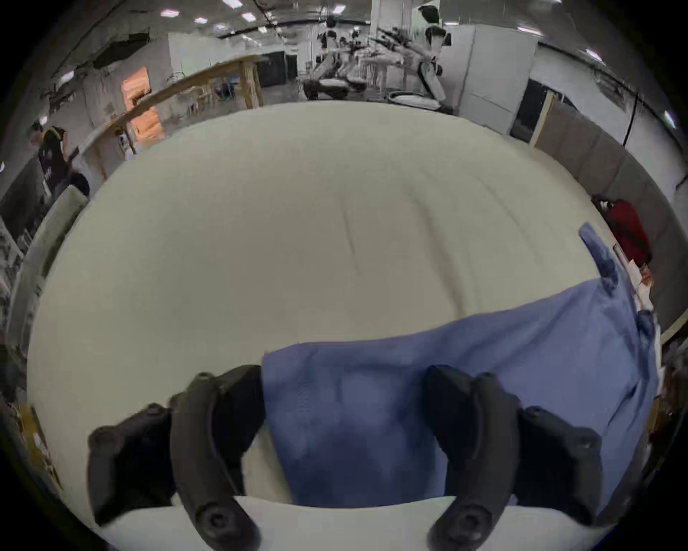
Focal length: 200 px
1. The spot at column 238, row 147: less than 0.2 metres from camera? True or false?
False
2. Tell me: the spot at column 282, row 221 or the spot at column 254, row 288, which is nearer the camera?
The spot at column 254, row 288
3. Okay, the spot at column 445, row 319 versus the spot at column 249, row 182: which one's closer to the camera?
The spot at column 445, row 319
